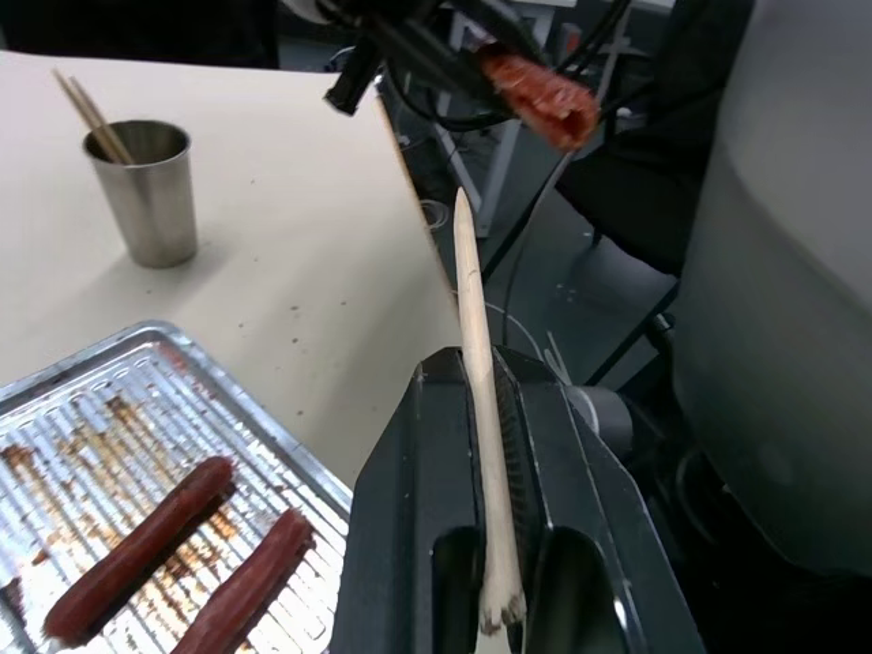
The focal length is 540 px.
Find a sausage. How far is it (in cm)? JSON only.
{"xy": [220, 627], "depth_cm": 20.3}
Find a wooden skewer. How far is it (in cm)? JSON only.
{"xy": [500, 602], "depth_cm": 6.2}
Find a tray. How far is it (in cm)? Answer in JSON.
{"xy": [106, 428], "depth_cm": 27.1}
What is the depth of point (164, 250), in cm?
36.3
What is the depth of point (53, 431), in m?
0.267
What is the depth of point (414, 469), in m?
0.064
